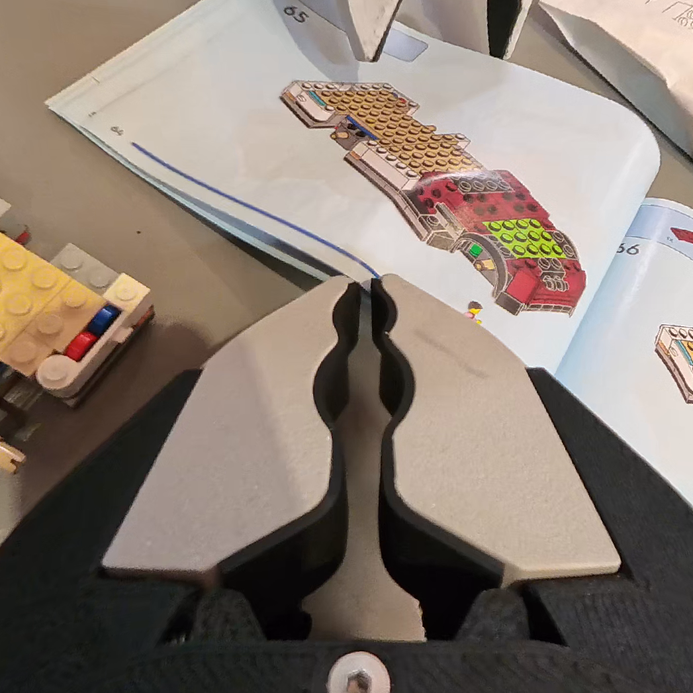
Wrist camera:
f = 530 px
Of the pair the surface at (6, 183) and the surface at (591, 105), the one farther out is the surface at (591, 105).
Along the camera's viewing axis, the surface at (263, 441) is 8.3 cm out.
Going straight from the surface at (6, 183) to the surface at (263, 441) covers 12.9 cm.
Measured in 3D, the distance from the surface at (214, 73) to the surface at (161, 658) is 18.5 cm.
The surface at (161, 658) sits 5.4 cm from the camera.
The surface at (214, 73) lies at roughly 18.6 cm from the camera.
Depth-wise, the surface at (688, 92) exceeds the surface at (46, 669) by 16.1 cm.
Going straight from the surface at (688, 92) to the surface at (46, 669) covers 28.1 cm.
